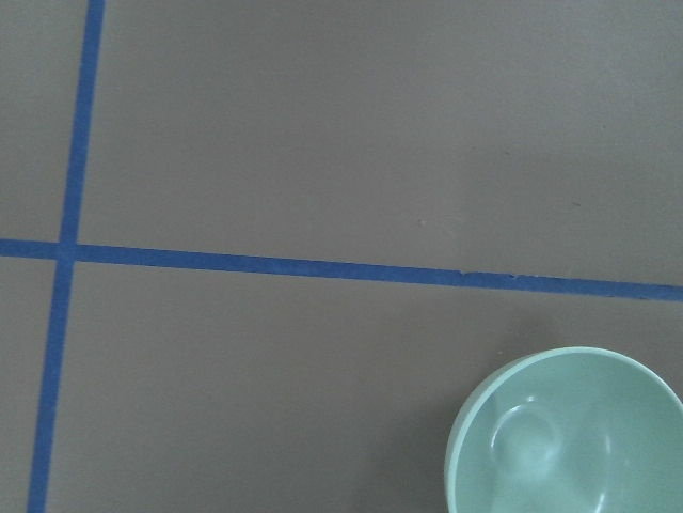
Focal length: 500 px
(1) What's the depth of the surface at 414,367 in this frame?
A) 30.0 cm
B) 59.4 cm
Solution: A
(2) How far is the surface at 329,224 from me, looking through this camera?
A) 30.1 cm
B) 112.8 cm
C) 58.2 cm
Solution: A
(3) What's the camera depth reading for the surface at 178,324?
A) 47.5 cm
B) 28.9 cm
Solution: B
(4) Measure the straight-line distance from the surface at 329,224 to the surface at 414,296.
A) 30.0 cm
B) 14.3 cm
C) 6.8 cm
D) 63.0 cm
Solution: C
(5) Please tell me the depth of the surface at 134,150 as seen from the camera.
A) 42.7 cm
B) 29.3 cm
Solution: B
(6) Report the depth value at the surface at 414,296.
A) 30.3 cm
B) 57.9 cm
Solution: A
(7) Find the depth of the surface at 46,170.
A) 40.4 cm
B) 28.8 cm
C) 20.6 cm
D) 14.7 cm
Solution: B
